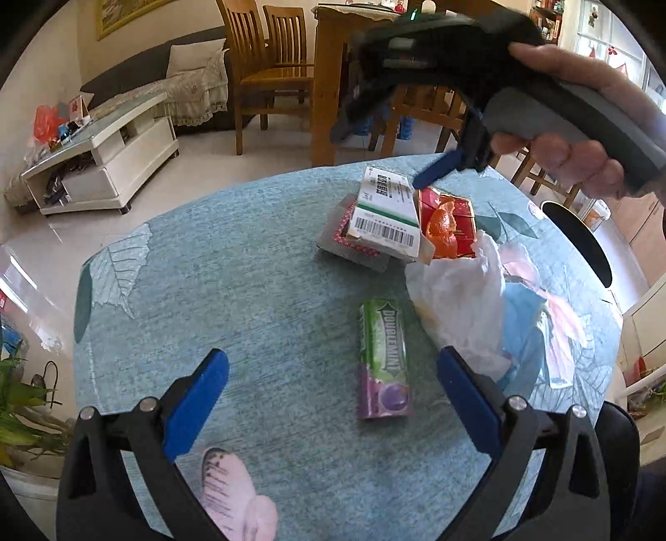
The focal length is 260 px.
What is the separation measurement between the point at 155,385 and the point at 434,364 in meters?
0.20

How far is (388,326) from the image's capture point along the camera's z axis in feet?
0.54

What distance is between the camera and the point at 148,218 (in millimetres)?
908

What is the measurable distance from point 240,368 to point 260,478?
0.07m

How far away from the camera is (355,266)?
21.0 centimetres

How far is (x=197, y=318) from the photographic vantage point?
0.558 ft

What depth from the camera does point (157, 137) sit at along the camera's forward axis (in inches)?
39.76

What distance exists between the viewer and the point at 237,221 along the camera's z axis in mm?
227

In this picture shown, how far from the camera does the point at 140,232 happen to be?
21.3 cm

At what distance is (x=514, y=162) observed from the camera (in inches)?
61.30

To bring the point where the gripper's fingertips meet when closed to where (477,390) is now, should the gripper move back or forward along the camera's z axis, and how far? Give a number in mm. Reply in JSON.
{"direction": "back", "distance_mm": 58}

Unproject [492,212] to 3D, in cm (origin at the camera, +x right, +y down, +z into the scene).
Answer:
(20.7, -8.4, 28.1)

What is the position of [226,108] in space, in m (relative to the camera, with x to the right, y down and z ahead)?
(-0.683, -1.078, 1.273)

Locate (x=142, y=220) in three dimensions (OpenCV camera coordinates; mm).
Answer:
(-858, -255, 899)

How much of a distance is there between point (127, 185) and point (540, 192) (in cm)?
253.7

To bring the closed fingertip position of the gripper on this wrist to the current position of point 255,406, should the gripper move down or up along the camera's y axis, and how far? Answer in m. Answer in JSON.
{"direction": "down", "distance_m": 0.047}

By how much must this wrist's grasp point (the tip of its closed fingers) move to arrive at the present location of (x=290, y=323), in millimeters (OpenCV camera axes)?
(-30, -2, 46)

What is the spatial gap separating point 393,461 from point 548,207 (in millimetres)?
603

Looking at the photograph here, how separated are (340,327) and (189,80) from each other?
1804 mm

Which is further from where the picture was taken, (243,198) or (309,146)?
(309,146)

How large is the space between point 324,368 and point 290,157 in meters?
1.25

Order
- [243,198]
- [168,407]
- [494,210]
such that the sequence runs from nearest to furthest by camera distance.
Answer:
[168,407] → [243,198] → [494,210]

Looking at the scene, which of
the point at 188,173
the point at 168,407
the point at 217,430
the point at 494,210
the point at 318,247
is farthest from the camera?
the point at 188,173

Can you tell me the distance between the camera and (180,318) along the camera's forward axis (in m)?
0.17

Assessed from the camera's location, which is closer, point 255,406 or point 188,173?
point 255,406

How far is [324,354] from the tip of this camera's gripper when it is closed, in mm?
40
